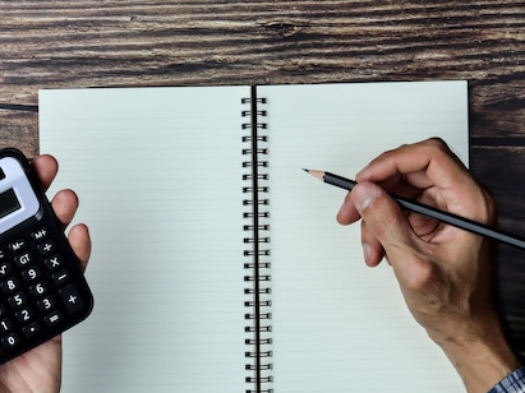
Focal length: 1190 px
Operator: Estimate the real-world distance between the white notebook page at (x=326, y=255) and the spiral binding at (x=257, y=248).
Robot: 0.046 m
